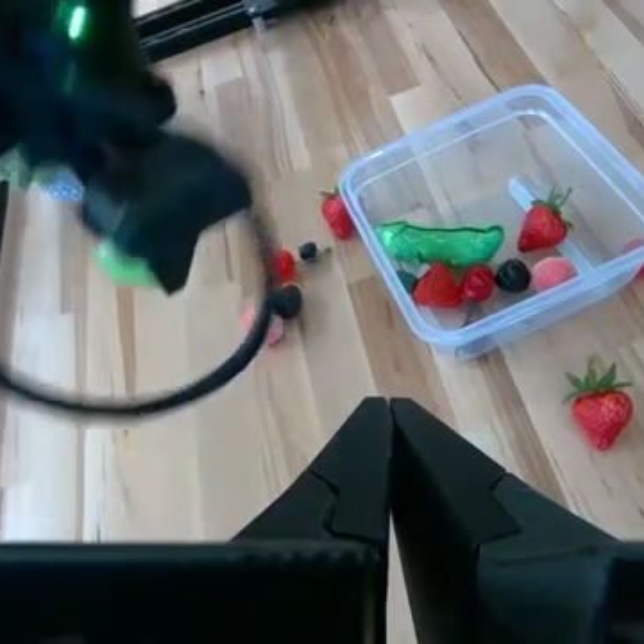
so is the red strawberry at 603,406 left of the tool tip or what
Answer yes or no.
no
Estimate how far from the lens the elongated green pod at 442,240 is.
Roughly 41.9 cm from the viewpoint.
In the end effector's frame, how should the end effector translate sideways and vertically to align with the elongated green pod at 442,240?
You'd move 5.9 cm right and 2.8 cm down.
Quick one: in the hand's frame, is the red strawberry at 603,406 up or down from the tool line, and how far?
Move 9.8 cm down.
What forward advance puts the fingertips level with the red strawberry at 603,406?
The red strawberry at 603,406 is 19.5 cm ahead.
